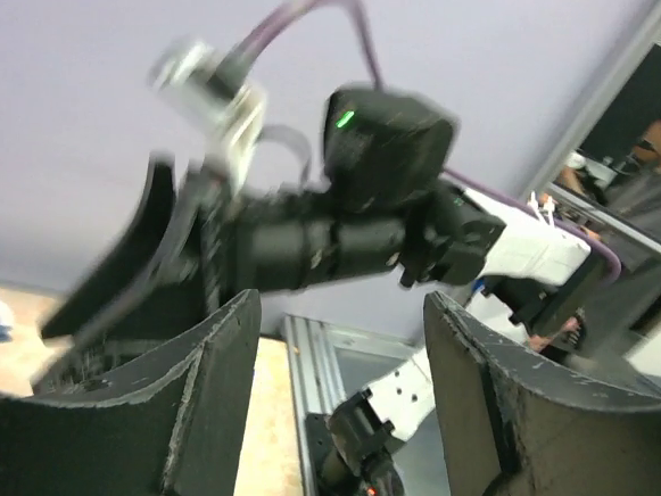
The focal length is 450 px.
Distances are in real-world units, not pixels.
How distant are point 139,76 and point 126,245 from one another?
1.292 ft

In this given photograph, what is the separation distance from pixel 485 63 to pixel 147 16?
17.68 inches

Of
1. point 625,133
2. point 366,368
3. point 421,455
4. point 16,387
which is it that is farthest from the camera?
point 625,133

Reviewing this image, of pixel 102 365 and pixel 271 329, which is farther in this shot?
pixel 271 329

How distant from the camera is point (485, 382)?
0.086 m

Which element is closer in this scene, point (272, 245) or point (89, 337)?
point (89, 337)

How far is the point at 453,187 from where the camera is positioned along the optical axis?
334mm

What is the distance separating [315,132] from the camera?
0.631 metres

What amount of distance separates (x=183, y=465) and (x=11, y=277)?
71.0 centimetres

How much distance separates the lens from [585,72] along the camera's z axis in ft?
2.157

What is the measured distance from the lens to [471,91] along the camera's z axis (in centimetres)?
64.5

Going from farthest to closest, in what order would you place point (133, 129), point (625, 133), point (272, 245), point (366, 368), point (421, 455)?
point (625, 133) → point (366, 368) → point (421, 455) → point (133, 129) → point (272, 245)

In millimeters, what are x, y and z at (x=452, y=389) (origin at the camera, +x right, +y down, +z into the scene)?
(31, 36, 112)

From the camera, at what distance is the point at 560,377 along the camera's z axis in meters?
0.081

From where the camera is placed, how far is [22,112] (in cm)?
55.5

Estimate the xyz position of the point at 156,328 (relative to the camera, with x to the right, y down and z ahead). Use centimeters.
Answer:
(-8.2, 3.8, 21.1)

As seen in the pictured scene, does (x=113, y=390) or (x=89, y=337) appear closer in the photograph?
(x=113, y=390)

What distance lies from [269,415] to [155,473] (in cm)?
60.9

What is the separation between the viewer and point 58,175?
0.606 m

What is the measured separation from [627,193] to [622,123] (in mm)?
433

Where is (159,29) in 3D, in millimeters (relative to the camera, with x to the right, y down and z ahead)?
(-204, -262, 531)

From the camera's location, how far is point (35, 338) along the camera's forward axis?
1.903 feet

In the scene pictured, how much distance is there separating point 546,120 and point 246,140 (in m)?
0.628
